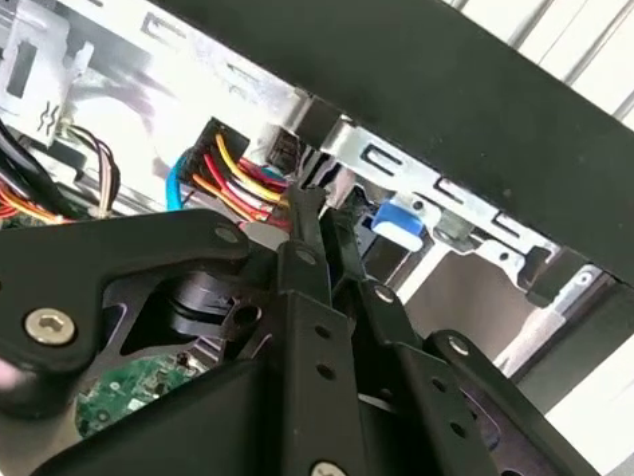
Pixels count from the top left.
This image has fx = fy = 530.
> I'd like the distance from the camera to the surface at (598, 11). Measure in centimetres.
31.2
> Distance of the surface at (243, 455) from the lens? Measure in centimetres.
6.8
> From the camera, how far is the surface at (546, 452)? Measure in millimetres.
96
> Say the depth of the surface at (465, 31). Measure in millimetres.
139
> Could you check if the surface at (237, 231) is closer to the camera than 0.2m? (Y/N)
Y.
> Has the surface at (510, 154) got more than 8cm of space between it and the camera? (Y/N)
Y.
